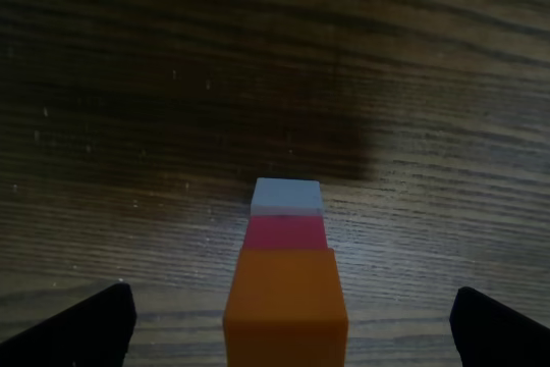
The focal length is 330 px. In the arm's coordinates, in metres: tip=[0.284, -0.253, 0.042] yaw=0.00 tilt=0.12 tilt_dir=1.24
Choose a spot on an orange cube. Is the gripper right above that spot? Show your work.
Orange cube: at (285, 319)
Going straight down, the gripper lands at: (287, 223)
Error right in the image ≈ -0.002 m
Error up in the image ≈ 0.019 m (as if seen from straight overhead; perspective puts the point's pixel below the landing spot)
Image right, in the arm's axes = (cos(yaw), sin(yaw)) = (cos(0.00), sin(0.00)) = (1.000, 0.000)
Image up, in the arm's axes = (-sin(yaw), cos(yaw)) = (0.000, 1.000)
Move = error right · image right + error up · image up = -0.002 · (1.000, 0.000) + 0.019 · (0.000, 1.000) = (-0.002, 0.019) m
New position = tip + move = (0.284, -0.253) + (-0.002, 0.019) = (0.282, -0.234) m
Length of the move = √((-0.002)² + 0.019²) = 0.019 m
Lined up (within 0.02 m)? 0.019 < 0.02, so yes
